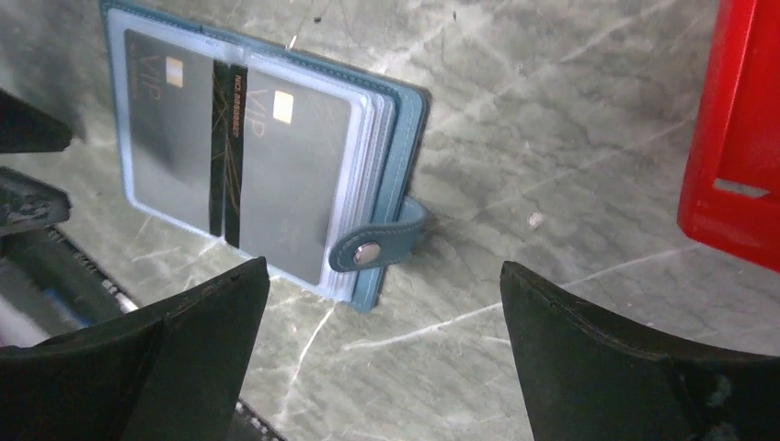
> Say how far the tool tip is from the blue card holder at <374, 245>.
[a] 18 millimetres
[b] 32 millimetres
a
